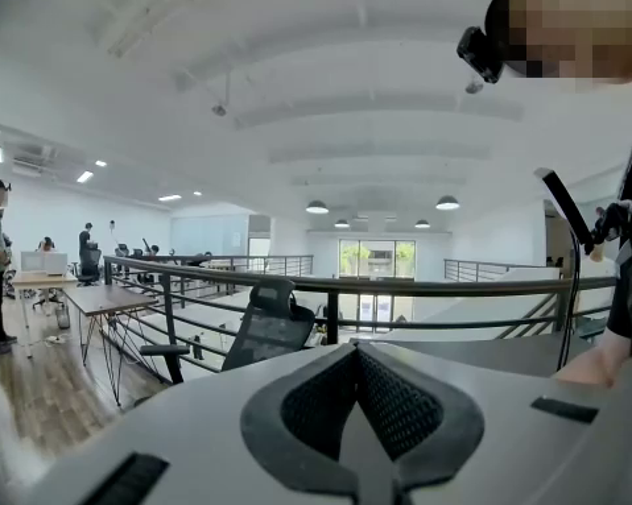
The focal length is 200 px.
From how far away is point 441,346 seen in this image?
797mm

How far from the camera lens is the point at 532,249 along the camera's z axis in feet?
8.219

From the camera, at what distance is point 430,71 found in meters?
1.937

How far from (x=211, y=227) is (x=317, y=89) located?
4941 mm

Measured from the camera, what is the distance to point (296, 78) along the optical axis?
8.435ft

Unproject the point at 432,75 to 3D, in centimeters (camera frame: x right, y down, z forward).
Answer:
(157.7, -263.2, 199.7)

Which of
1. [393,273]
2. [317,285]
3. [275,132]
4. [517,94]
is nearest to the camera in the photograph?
[317,285]

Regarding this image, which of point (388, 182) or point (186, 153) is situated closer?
point (186, 153)

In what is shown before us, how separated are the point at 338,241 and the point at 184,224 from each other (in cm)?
536.7

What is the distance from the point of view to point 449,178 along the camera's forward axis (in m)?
4.818

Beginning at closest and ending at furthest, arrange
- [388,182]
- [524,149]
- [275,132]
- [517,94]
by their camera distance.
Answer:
[517,94], [524,149], [275,132], [388,182]

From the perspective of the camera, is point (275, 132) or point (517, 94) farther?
point (275, 132)

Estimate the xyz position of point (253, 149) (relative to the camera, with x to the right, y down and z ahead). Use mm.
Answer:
(-1587, -2482, 4590)

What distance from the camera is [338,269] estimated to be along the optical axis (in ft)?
24.398

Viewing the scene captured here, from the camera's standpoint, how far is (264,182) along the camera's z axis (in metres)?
5.229

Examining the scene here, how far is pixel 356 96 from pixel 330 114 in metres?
0.564

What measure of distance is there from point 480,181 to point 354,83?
406.9cm

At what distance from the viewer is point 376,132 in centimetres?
372.4

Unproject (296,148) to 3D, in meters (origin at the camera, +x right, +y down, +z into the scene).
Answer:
(-0.578, -2.660, 4.829)

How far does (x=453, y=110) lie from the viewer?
2453mm

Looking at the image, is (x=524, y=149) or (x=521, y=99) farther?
(x=524, y=149)

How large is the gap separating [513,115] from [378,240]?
18.373 feet

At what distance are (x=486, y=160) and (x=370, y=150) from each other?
2.900 metres
